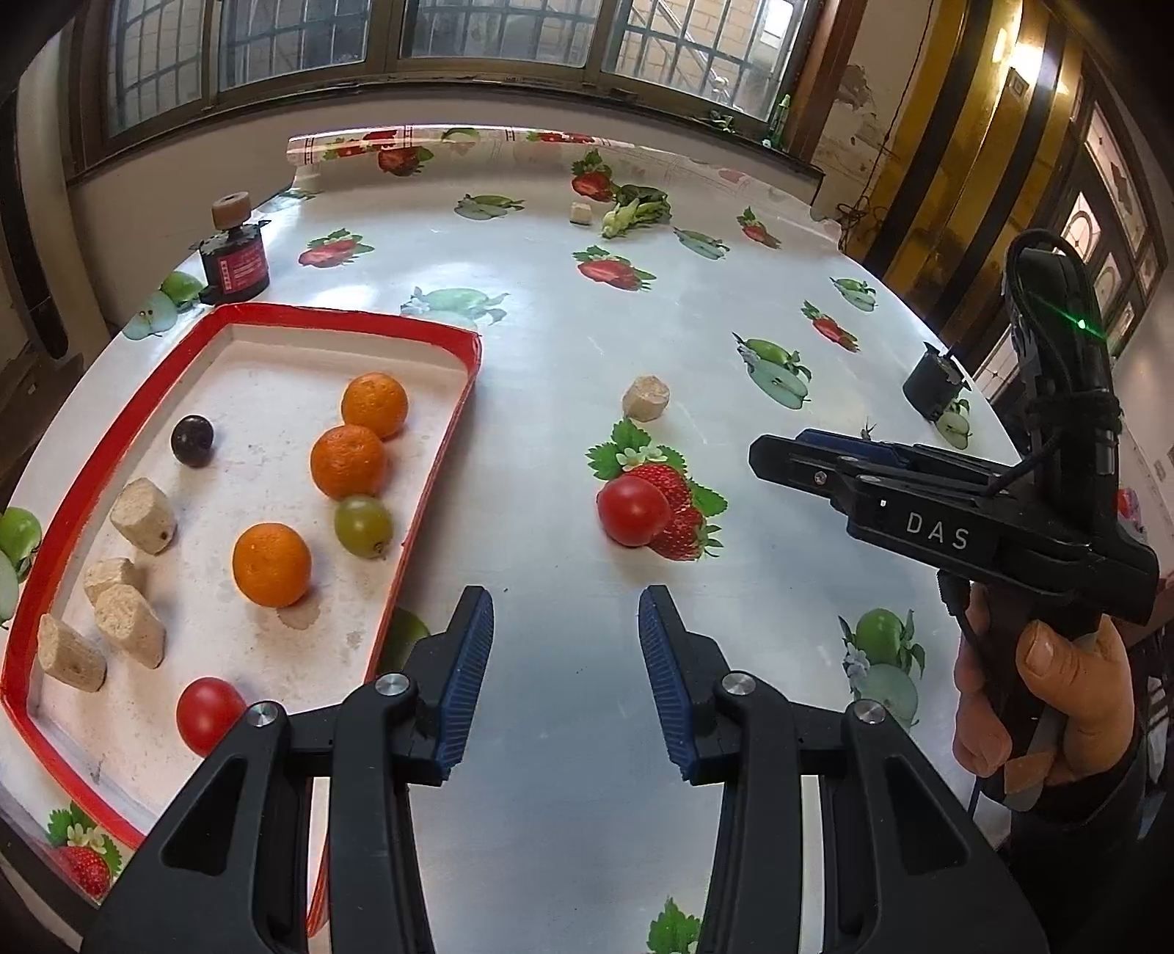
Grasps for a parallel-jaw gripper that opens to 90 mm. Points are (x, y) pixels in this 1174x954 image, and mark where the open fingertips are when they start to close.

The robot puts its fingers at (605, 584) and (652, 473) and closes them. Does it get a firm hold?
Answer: Yes

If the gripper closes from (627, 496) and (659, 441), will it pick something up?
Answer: No

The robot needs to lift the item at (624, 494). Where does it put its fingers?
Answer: [[591, 570], [660, 483]]

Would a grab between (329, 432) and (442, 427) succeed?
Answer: No

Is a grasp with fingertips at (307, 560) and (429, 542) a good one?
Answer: No

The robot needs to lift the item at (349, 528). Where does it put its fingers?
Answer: [[306, 517], [412, 467]]

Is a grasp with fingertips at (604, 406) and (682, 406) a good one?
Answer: Yes

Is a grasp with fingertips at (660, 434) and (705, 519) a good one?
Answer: No

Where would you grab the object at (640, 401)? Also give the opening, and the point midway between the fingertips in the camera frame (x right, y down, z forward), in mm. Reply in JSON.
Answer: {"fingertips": [[632, 375], [659, 440]], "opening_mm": 56, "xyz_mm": [50, -46, 272]}

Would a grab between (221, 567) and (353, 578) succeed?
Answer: Yes

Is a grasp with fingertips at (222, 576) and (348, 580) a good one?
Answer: Yes

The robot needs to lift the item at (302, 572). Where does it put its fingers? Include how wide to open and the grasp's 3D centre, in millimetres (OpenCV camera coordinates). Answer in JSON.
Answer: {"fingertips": [[236, 621], [328, 536]], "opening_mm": 58, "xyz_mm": [-120, 41, 163]}

